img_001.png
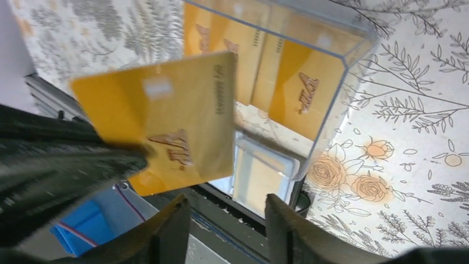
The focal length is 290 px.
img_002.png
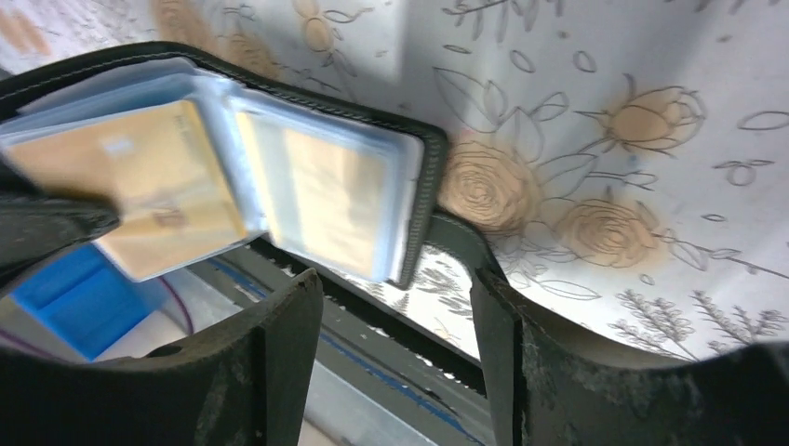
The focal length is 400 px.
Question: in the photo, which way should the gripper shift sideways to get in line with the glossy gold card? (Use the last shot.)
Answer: left

